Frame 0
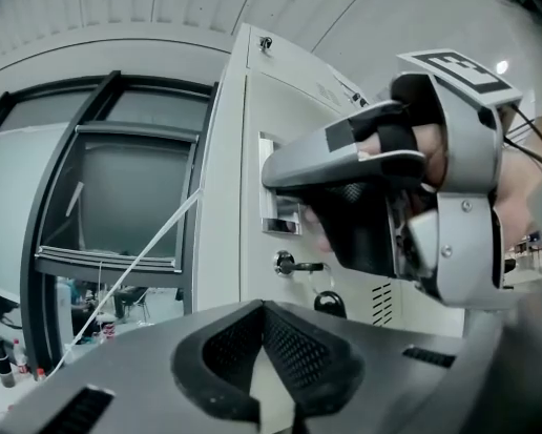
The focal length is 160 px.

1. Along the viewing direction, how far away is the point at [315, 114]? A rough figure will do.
247 millimetres.
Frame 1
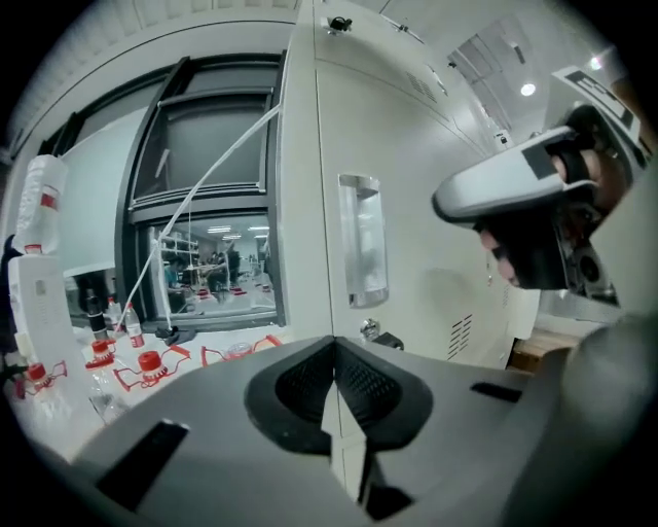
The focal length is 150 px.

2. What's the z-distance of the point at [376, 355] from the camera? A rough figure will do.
80 millimetres.
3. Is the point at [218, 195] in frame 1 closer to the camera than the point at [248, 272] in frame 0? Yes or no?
No.
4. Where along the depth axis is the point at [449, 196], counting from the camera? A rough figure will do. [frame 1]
67 millimetres.
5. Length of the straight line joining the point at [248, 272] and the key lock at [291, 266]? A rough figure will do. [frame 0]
35 millimetres.
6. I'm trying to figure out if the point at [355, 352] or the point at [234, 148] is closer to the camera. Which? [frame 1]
The point at [355, 352].
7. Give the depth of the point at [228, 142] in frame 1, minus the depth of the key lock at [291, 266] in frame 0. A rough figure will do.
598 millimetres.
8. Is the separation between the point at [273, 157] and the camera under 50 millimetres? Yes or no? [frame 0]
No.
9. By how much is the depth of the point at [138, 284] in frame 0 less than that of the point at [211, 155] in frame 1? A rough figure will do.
159 millimetres.
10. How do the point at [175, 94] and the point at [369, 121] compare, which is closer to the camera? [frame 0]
The point at [369, 121].
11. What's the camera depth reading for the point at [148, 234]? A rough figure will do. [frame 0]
713 millimetres.
